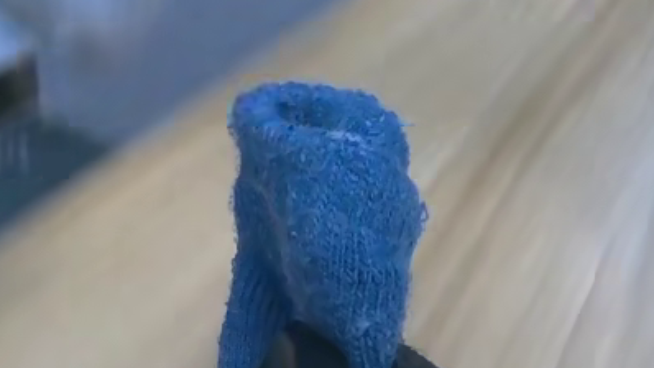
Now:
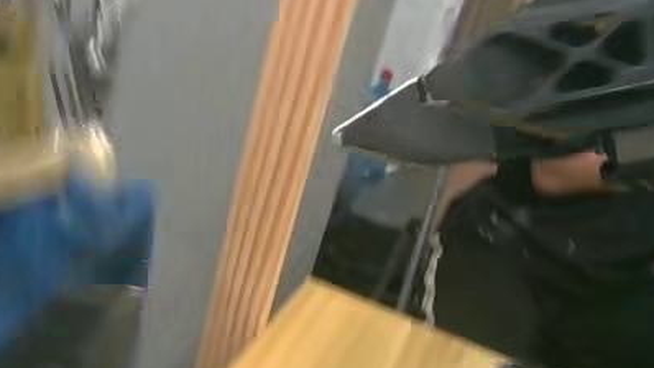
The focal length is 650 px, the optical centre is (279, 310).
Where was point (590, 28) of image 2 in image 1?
moved
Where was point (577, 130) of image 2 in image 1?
out of view
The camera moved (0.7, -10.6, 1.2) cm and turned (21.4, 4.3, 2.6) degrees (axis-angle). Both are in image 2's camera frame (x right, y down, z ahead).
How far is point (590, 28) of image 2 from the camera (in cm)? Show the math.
In image 1: it moved, so can't triangulate
Estimated depth ≈ 11.1 cm
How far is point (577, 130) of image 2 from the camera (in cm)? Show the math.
In image 1: out of view, so can't triangulate
Estimated depth ≈ 11.6 cm
